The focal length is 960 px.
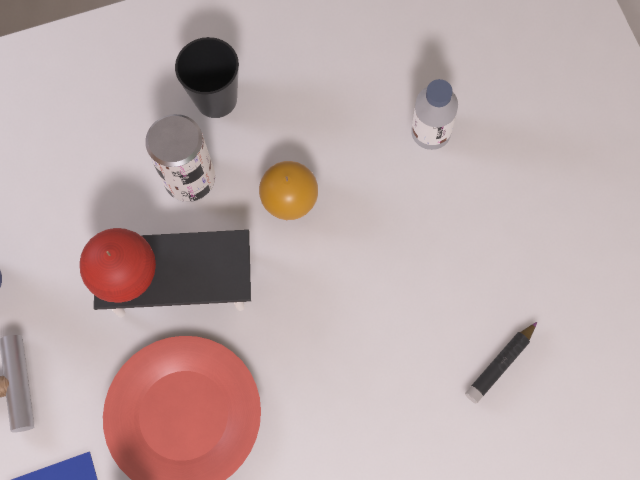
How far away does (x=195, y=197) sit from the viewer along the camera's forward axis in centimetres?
118.6

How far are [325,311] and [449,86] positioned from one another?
11.98 inches

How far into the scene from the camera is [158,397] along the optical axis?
1.120m

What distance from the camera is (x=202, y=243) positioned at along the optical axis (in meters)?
1.117

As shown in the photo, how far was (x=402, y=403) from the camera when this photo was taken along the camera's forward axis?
1115mm

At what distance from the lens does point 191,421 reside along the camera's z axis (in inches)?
43.71

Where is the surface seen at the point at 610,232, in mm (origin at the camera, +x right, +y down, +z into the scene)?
(357, -9, 1174)

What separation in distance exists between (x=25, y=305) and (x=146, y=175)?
21.8 centimetres

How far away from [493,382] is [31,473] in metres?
0.542

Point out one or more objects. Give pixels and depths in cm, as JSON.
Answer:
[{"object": "hammer", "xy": [16, 383], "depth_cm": 110.7}, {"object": "cup", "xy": [209, 74], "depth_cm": 123.3}]

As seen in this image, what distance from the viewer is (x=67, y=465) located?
3.607ft

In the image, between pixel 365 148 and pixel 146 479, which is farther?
pixel 365 148

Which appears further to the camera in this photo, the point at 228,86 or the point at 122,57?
the point at 122,57

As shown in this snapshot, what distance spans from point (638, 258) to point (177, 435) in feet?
1.940

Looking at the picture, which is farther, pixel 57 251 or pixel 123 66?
pixel 123 66

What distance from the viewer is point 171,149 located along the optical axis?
1090 mm

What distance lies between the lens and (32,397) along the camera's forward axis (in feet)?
3.699

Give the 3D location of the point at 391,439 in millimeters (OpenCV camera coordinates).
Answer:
(82, 230, 1102)
